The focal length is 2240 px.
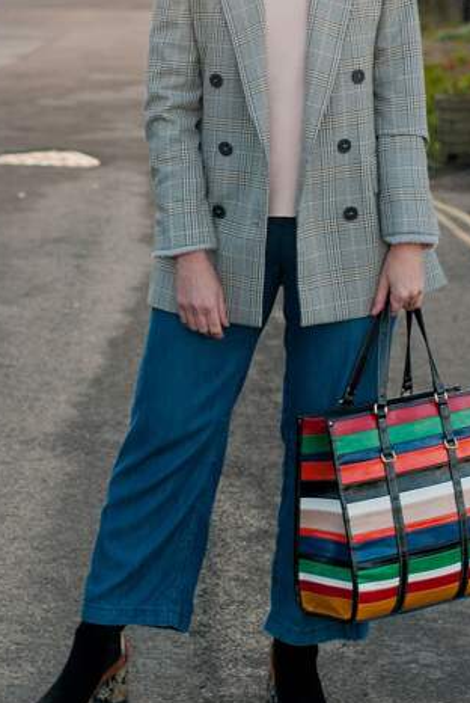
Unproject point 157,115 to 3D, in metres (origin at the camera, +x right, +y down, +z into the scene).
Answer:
(-0.16, -0.49, 4.68)

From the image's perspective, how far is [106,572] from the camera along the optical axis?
4826 mm

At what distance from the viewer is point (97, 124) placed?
18041 millimetres

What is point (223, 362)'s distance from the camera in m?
4.74

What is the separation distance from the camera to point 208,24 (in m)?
4.64

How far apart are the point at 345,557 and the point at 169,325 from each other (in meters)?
0.63

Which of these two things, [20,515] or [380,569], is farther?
[20,515]

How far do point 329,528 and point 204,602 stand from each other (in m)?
1.44

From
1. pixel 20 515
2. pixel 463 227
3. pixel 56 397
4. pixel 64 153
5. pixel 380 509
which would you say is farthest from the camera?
pixel 64 153

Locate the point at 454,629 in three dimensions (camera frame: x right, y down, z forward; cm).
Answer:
(56, 71, 577)

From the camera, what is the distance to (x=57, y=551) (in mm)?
6321

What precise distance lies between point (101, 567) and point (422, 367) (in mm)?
4362

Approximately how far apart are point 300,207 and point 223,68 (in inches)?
13.1

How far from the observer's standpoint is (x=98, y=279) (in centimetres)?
1078

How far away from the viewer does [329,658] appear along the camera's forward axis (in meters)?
5.50

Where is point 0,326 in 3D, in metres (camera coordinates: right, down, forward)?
(-1.00, -0.11, 9.59)

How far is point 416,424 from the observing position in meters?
4.53

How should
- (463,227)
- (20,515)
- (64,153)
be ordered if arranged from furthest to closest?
1. (64,153)
2. (463,227)
3. (20,515)

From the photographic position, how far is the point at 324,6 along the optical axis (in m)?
4.63

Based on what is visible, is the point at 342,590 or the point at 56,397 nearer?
the point at 342,590

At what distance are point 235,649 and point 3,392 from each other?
3.02 meters

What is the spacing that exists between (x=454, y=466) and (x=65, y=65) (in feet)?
67.3

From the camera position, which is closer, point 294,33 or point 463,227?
point 294,33
